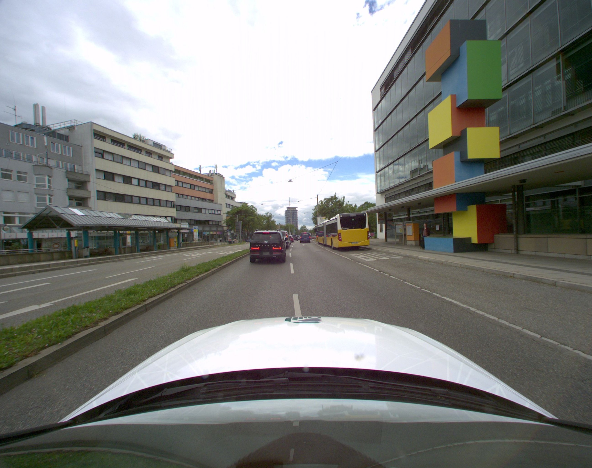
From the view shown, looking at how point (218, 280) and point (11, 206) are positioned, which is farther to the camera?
point (11, 206)

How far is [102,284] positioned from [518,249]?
17292 mm

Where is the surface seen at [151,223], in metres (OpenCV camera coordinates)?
(-21.84, -1.33, 32.51)

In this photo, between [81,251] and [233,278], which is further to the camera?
[81,251]

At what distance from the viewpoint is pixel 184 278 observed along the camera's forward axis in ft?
22.8

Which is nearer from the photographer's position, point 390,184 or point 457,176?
point 457,176

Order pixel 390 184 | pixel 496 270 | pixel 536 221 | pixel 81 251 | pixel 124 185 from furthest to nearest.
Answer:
pixel 124 185
pixel 390 184
pixel 81 251
pixel 536 221
pixel 496 270

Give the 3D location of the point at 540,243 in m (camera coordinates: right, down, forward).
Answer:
(10.30, 0.47, 9.50)

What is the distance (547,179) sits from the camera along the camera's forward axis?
9458 millimetres

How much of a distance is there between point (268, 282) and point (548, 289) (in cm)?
710

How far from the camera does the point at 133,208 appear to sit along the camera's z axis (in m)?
45.7

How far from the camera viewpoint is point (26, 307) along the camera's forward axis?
516 centimetres

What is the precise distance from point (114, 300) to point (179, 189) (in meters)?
70.5

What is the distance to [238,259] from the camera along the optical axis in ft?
41.9

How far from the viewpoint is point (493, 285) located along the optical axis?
227 inches

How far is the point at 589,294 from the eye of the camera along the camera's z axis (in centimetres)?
470

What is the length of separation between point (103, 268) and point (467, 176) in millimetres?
21126

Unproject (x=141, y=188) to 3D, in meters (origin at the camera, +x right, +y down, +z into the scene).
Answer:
(-34.07, -9.28, 47.67)

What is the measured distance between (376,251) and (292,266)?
8070 mm

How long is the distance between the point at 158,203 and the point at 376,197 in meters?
48.3

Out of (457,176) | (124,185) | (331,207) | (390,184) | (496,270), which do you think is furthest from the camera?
(124,185)

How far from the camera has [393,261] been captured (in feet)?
36.0

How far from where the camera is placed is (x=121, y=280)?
810 cm
